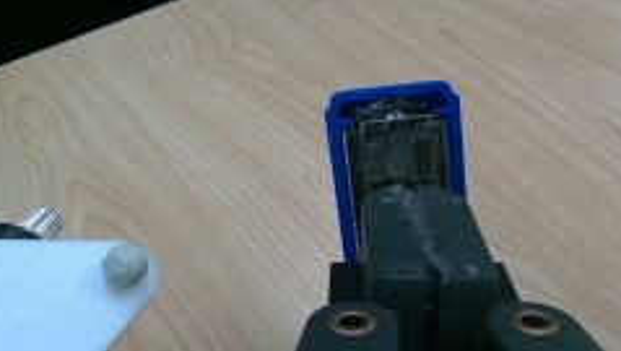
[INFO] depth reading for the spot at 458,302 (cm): 8
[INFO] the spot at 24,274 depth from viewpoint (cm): 7
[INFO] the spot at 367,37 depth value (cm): 35
